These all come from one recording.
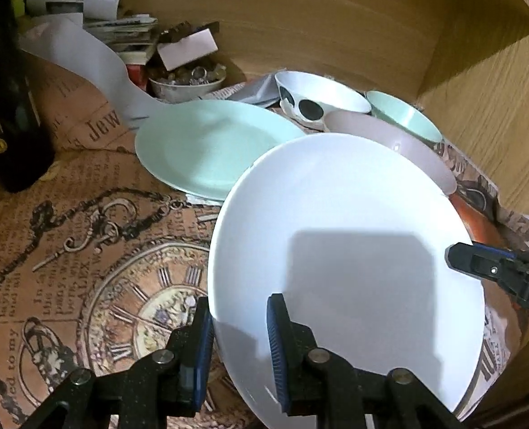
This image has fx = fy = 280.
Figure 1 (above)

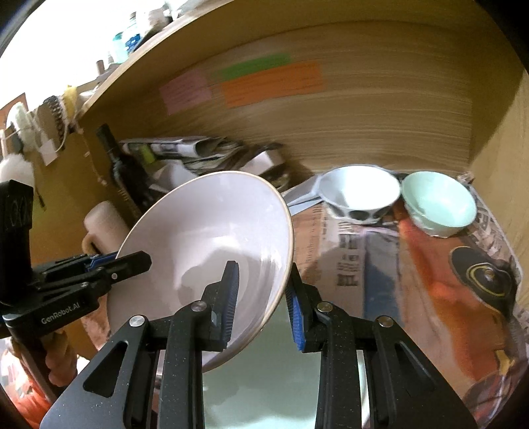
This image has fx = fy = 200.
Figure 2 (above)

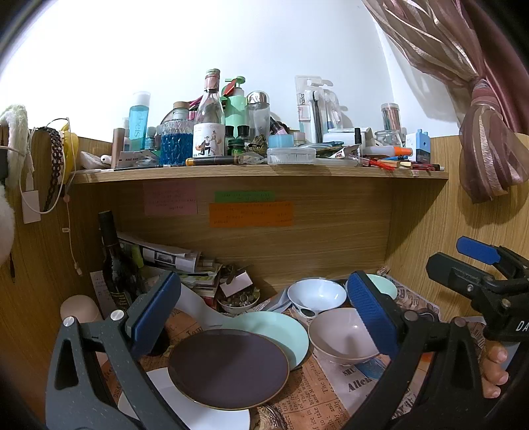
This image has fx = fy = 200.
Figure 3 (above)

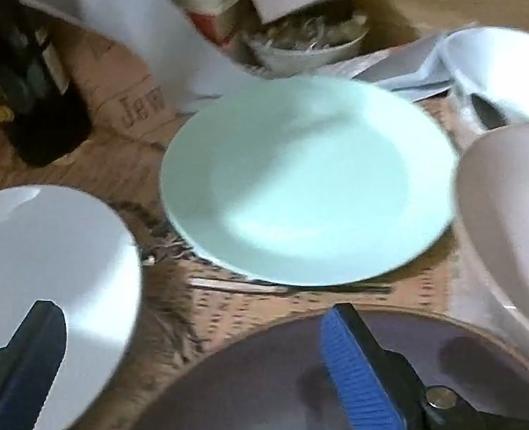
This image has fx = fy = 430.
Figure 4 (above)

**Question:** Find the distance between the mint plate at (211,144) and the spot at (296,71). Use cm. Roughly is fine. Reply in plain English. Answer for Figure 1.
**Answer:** The direct distance between the mint plate at (211,144) and the spot at (296,71) works out to 24 centimeters.

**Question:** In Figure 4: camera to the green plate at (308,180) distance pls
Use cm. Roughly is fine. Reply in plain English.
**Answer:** The green plate at (308,180) appears at a camera distance of 27 centimeters.

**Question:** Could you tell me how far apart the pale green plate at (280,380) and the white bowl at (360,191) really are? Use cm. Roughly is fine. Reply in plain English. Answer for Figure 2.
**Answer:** The white bowl at (360,191) lies at a distance from the pale green plate at (280,380) of about 33 centimeters.

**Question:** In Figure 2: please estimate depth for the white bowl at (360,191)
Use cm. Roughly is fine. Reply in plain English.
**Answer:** The distance from the camera to the white bowl at (360,191) comes out to 34 centimeters.

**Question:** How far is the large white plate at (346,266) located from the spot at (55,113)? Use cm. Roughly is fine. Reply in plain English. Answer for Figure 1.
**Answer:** The large white plate at (346,266) and the spot at (55,113) are 29 centimeters apart.

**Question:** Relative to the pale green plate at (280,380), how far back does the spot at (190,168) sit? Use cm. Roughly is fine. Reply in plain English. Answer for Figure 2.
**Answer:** The range offset of the spot at (190,168) beyond the pale green plate at (280,380) is 21 centimeters.

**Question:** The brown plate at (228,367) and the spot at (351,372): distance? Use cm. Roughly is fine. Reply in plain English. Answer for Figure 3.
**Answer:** A straight line from the brown plate at (228,367) to the spot at (351,372) would be 21 centimeters long.

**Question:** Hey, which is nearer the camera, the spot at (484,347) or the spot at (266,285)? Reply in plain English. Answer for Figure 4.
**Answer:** The spot at (484,347) and the spot at (266,285) differ in depth, and the closer of them is the spot at (484,347).

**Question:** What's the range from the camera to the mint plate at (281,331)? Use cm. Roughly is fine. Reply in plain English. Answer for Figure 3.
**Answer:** Looking through the camera, the mint plate at (281,331) is about 38 centimeters away.

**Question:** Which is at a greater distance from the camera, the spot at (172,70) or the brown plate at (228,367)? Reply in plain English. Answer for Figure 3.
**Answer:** Checking the spot at (172,70) against the brown plate at (228,367), the farther from the camera turns out to be the spot at (172,70).

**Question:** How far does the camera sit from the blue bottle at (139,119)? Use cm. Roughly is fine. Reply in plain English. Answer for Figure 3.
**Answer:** The range from the camera to the blue bottle at (139,119) is 31 centimeters.

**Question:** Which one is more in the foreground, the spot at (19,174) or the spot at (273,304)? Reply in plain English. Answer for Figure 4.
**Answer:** Between the spot at (273,304) and the spot at (19,174), the nearer to the camera turns out to be the spot at (273,304).

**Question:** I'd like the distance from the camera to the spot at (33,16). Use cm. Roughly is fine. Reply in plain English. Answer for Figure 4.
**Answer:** Judging by eye, the spot at (33,16) is 26 centimeters from the camera.

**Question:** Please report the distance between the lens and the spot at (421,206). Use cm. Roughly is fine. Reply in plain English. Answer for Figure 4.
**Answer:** The camera sees the spot at (421,206) at a depth of 23 centimeters.

